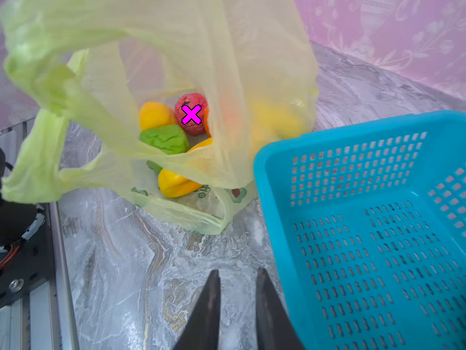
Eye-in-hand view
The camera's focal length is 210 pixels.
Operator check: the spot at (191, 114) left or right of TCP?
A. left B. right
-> A
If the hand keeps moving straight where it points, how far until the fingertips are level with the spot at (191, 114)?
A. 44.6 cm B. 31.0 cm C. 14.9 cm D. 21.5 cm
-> B
